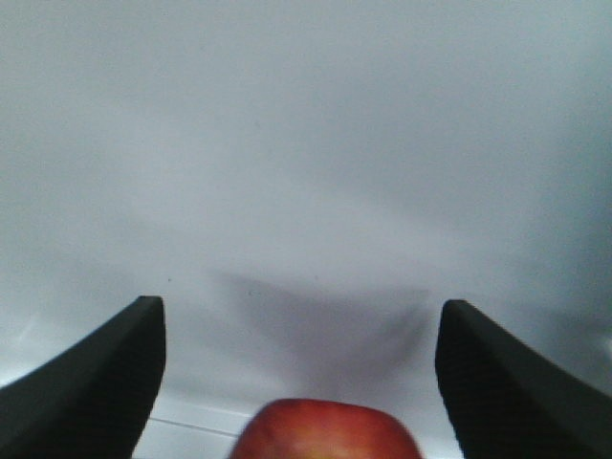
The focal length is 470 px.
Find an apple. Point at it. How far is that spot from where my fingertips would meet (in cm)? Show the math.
Where the fingertips would meet: pixel (304, 330), depth ≈ 12.0 cm
Apple: pixel (325, 431), depth ≈ 14.8 cm
Forward = object depth − fingertip depth = 14.8 − 12.0 = 2.8 cm
Right of the fingertips ≈ 0.6 cm
Down from the fingertips ≈ 3.8 cm
Straight-line distance = √(forward² + right² + down²) = √(2.8² + 0.6² + 3.8²) = 4.8 cm
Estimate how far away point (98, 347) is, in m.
0.09
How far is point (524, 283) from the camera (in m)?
0.16
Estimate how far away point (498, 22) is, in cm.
13.0
